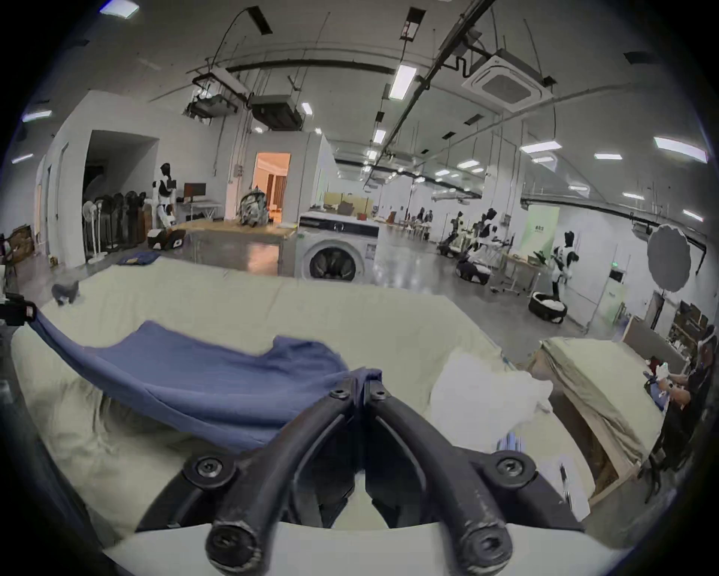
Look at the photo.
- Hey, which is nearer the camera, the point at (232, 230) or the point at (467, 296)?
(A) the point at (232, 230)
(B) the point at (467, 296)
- A
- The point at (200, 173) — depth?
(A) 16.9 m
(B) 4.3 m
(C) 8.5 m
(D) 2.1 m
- B
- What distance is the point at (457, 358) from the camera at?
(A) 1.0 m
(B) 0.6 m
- B
